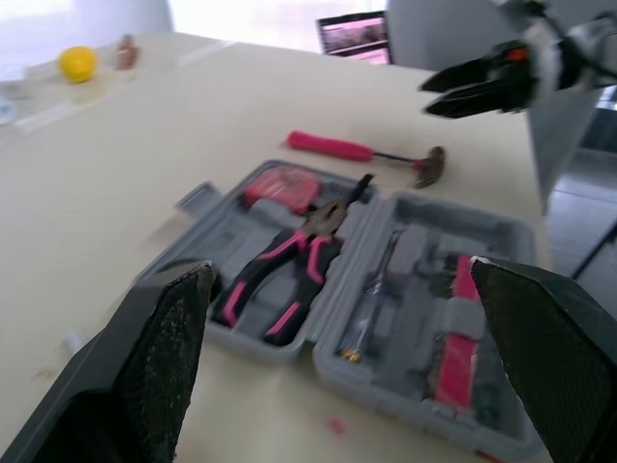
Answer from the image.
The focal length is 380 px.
[request] Please report the distance between the lens and pixel (135, 53). Measure in centimetres. Just the number.
[reply] 72.9
[request] At what distance from the camera does pixel (270, 409) appear? Measure in centimetres. Just the number.
[reply] 20.0
[request] I'm trying to figure out if pixel (473, 420) or pixel (321, 382) is closer to the camera. Which?
[reply] pixel (473, 420)
[request] Seen from the camera, which is farther off, pixel (458, 368) or pixel (559, 293)?
[reply] pixel (458, 368)
[request] How far into the scene is pixel (359, 359), counting from the camera? Measure in centimetres. Just the number.
[reply] 21.1
